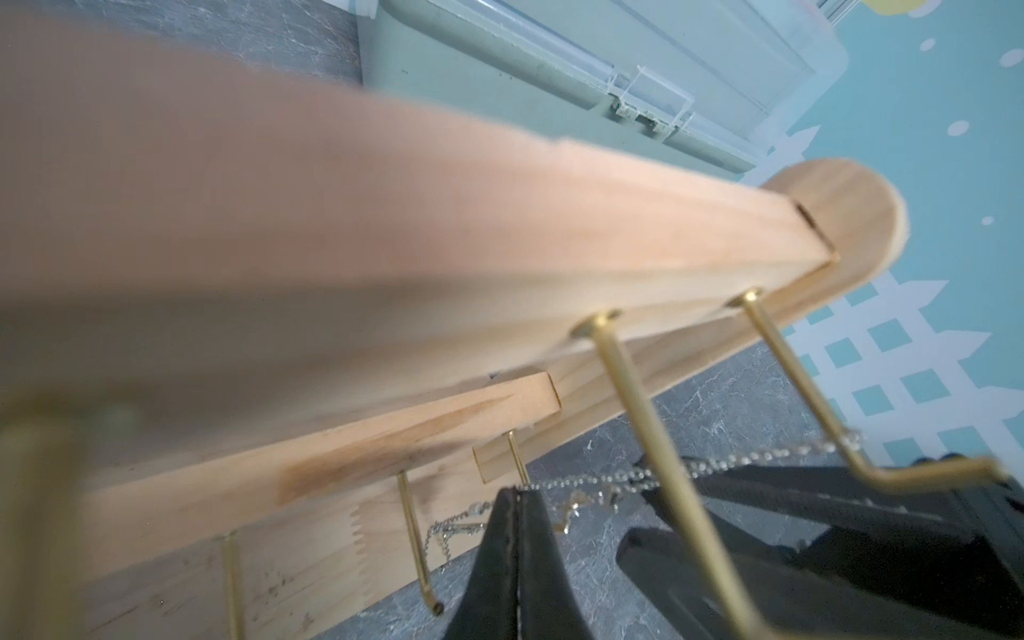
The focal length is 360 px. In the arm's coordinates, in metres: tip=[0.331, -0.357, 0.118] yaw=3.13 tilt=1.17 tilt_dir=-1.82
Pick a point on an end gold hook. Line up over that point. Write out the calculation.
End gold hook: pixel (804, 383)
Where the gripper would land: (416, 545)
Error right in the image: about 0.016 m
Error up in the image: about 0.010 m
Image right, in the arm's axes = (cos(yaw), sin(yaw)) = (cos(3.13), sin(3.13)) = (-1.000, 0.012)
Image up, in the arm's axes = (-sin(yaw), cos(yaw)) = (-0.012, -1.000)
Move = error right * image right + error up * image up = 0.016 * (-1.000, 0.012) + 0.010 * (-0.012, -1.000) = (-0.016, -0.010) m
New position = tip + move = (0.331, -0.357) + (-0.016, -0.010) = (0.315, -0.367) m
Distance to move = sqrt((-0.016)^2 + (-0.010)^2) = 0.019 m
Lined up to begin with (within 0.02 m)? 0.019 < 0.02, so yes
